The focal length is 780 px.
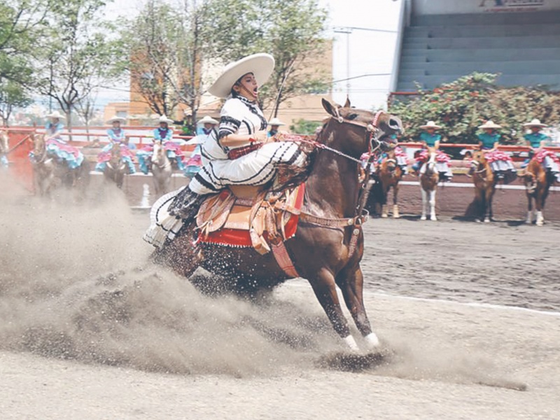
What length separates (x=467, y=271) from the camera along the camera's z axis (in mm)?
9872

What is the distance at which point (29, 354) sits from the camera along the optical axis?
5725 millimetres

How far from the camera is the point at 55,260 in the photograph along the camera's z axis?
23.2ft

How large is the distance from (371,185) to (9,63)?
15209mm

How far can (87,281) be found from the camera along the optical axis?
6390 mm

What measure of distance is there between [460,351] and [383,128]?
5.92 feet

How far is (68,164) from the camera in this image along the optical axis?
18.3m

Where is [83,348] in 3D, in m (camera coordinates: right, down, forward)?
(-1.45, 1.02, 5.75)

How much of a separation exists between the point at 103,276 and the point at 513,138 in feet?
50.6

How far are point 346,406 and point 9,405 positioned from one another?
1.95 meters

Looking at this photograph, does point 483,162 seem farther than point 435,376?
Yes

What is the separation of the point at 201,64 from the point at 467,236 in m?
13.0

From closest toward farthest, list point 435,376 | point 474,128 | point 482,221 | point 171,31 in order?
1. point 435,376
2. point 482,221
3. point 474,128
4. point 171,31

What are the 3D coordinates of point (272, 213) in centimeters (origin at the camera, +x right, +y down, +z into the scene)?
(-5, 2, 579)

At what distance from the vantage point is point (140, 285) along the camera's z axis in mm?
6014

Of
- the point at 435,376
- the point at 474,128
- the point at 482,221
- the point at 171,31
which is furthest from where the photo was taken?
the point at 171,31

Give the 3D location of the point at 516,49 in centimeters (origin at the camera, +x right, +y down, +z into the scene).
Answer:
(778, -529, 2581)

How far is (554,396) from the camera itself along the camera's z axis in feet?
16.3

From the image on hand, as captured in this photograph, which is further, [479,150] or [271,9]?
[271,9]

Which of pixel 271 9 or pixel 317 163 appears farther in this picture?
pixel 271 9

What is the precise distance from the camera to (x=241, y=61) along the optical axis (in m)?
5.94

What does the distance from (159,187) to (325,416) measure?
46.4 feet

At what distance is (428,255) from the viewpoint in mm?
11223
